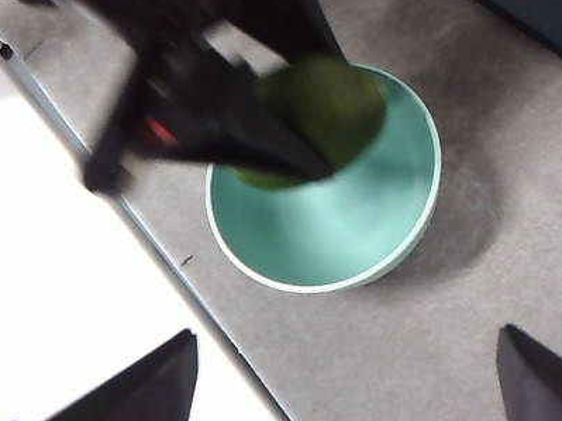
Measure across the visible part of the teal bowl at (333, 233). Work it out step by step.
Physical size ~ 11.2 cm
Edge pixels: (234, 263), (436, 128)
Size in the image = sqrt((436 - 234)**2 + (263 - 128)**2) = 243 px
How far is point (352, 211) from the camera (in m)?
0.35
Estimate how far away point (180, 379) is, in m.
0.11
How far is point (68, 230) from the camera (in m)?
0.41
